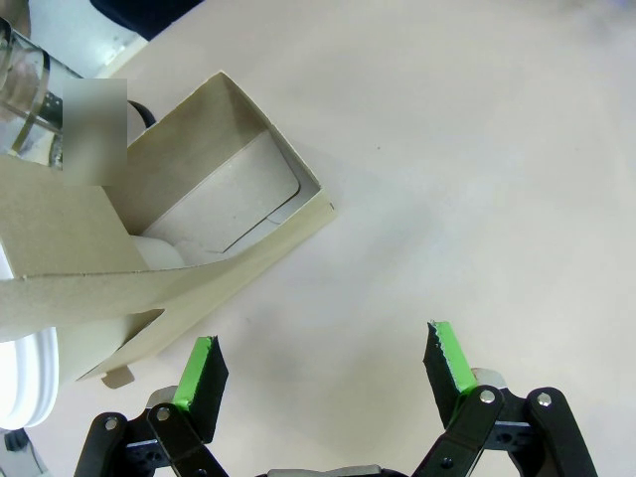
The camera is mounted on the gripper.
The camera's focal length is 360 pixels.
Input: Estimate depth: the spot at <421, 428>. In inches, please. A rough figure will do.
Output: Approximately 9 in.
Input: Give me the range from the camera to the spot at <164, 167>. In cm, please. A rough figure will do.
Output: Approximately 21 cm.
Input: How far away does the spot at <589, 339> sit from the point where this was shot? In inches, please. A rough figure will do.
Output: Approximately 8 in.
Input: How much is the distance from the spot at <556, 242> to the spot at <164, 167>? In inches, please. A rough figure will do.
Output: Approximately 11 in.
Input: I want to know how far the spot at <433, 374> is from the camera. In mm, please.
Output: Approximately 122 mm.
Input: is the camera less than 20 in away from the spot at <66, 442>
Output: Yes.
